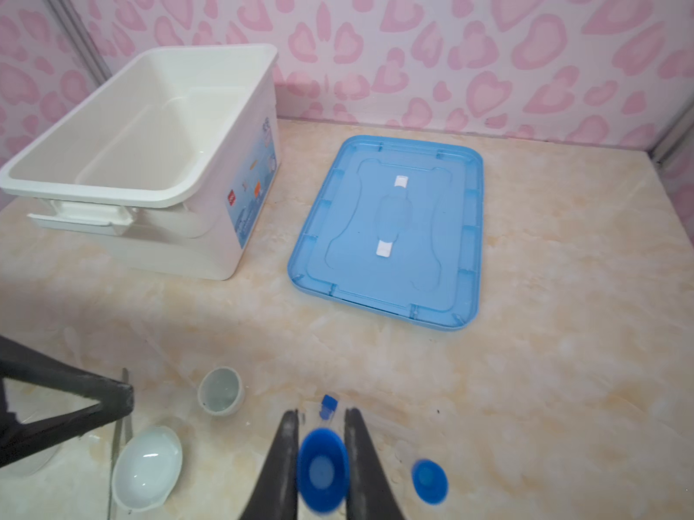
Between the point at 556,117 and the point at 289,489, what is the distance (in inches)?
27.25

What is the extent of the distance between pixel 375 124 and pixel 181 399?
0.591 metres

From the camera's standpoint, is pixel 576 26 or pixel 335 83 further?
pixel 335 83

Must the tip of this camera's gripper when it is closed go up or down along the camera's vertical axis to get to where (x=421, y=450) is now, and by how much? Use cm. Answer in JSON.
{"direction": "down", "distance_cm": 12.2}

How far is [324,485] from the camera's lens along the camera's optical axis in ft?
0.239

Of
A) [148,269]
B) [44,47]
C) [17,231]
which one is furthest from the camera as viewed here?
[44,47]

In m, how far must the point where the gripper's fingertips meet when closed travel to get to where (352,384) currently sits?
0.244

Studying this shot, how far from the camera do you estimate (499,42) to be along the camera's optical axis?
501 millimetres

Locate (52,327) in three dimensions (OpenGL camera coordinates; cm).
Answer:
(-40.3, -8.7, -36.1)

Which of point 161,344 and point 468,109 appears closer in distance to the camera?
point 161,344

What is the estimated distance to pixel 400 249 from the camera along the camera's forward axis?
422 mm

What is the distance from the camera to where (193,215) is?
28.5 centimetres

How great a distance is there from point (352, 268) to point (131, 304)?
1.028 ft

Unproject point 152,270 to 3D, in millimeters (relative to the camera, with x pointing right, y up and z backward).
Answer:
(-286, -15, -404)

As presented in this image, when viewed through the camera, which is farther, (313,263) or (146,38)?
(146,38)

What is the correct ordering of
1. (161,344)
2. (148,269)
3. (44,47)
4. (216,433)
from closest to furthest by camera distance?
(216,433) → (161,344) → (148,269) → (44,47)

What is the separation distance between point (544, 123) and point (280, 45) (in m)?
0.519

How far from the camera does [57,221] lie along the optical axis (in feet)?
0.825

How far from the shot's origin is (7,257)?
43.1 centimetres

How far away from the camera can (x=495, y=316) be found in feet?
1.212

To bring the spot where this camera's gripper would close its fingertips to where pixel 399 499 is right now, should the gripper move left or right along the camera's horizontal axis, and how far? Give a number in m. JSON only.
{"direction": "right", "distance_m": 0.056}

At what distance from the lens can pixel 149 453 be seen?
272mm

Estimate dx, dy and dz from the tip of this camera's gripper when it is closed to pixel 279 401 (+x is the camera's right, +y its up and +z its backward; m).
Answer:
(-0.065, -0.094, -0.220)

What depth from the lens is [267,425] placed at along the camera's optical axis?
0.984 feet

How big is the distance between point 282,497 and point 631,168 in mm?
675

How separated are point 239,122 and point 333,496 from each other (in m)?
0.349

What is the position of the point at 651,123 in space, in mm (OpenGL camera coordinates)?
(504, 214, -541)
